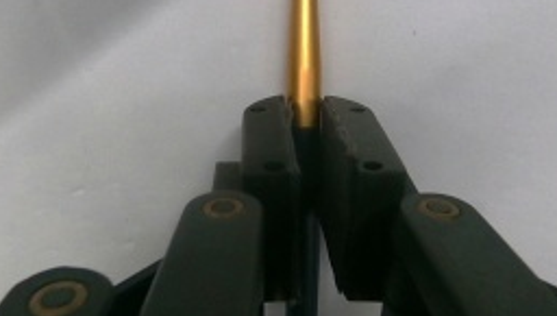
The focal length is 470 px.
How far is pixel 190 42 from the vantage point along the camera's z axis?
0.104 meters

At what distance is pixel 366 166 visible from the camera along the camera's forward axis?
8.0 cm

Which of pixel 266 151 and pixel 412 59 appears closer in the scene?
pixel 266 151

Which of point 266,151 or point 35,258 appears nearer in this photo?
point 266,151

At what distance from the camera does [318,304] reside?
0.105 m

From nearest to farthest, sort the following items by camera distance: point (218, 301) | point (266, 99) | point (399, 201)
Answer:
point (218, 301) → point (399, 201) → point (266, 99)

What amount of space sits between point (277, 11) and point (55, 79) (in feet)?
0.167

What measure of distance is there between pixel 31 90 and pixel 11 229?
33mm

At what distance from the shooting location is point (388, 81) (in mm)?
107

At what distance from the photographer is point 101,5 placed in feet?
0.337

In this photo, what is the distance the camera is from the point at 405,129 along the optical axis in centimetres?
10.9

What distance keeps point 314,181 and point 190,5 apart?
46 mm

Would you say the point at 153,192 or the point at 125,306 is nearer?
the point at 125,306

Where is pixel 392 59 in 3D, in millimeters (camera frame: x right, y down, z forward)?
(25, -22, 107)

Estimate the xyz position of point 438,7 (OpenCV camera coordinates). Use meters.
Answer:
(0.035, -0.033, 0.106)

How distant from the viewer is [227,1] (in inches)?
4.08

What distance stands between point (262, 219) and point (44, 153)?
0.196 ft

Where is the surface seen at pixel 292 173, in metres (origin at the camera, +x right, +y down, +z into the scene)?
(0.002, 0.003, 0.080)

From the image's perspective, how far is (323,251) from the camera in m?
0.103

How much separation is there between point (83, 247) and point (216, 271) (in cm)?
5.9

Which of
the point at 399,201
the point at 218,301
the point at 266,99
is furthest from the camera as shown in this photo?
the point at 266,99

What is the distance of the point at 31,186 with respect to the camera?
0.351 ft

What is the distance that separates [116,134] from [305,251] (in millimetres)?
50
